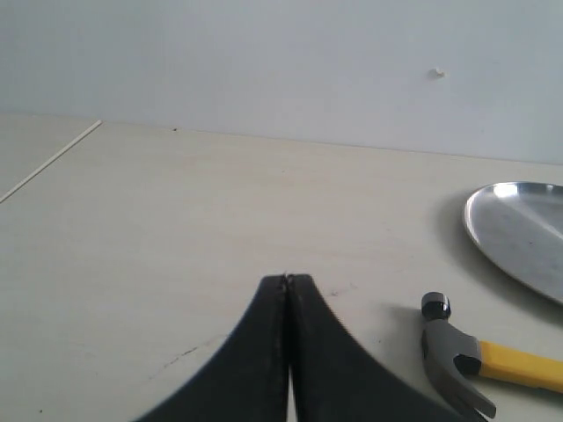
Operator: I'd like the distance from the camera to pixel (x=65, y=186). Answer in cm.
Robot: 53.2
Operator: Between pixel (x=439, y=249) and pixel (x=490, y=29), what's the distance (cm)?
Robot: 31.6
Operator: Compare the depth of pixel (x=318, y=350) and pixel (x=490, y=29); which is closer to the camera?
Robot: pixel (x=318, y=350)
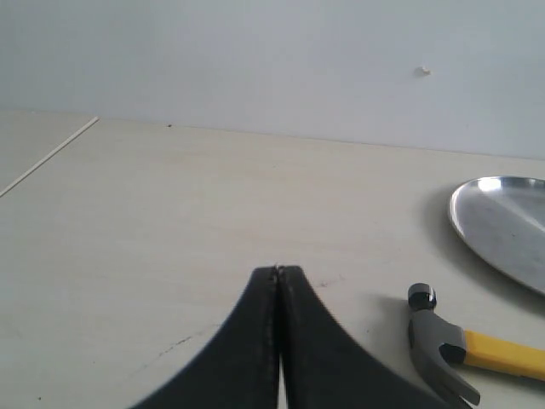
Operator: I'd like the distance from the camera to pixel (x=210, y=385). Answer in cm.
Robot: 6.4
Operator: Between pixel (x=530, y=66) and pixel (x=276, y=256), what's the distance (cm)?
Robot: 46.5
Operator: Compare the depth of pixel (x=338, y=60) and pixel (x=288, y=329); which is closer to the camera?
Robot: pixel (x=288, y=329)
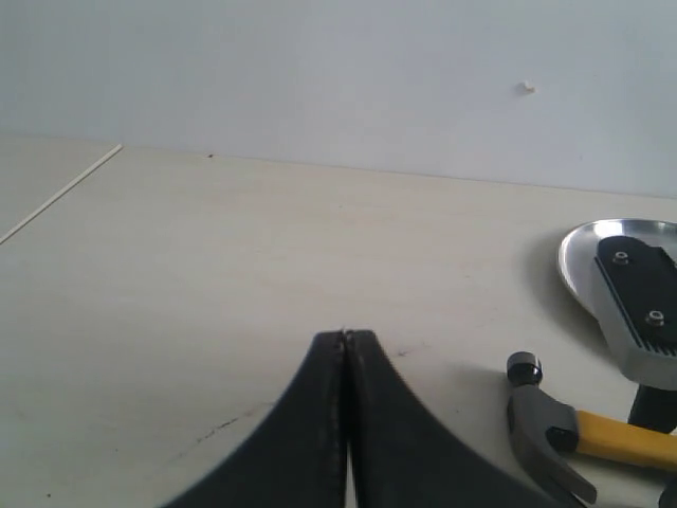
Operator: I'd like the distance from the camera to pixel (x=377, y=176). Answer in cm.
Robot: 67.9
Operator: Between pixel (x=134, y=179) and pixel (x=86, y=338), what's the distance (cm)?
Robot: 28.2
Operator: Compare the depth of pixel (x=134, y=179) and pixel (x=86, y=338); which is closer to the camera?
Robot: pixel (x=86, y=338)
